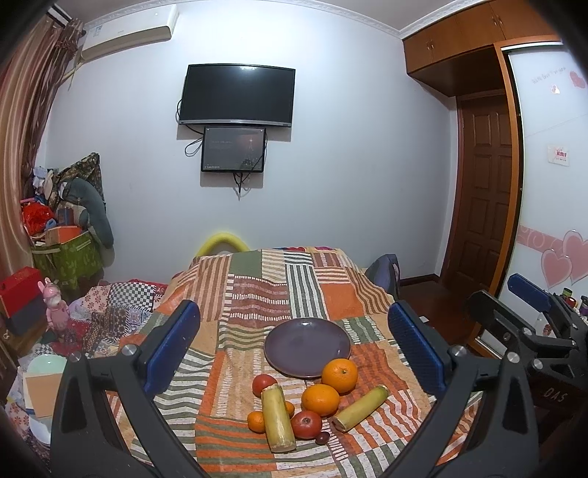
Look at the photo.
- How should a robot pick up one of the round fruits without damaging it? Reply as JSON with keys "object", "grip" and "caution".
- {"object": "round fruit", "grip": "close the jaws gently around its widest part", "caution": "avoid squeezing hard, and don't let it roll into its neighbours"}
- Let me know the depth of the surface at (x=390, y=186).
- 1700 millimetres
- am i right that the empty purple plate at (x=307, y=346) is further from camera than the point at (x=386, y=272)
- no
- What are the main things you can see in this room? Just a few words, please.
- Dark plate, assorted round fruit, two yellowish cylinders, striped cloth, wall screens, air conditioner, curtain, door
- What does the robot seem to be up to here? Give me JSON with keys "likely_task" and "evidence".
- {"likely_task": "picking up the produce, perhaps to put it on the plate", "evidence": "open gripper jaws face loose fruit lying in front of an empty plate"}
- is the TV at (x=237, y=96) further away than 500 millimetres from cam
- yes
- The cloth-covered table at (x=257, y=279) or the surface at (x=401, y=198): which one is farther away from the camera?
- the surface at (x=401, y=198)
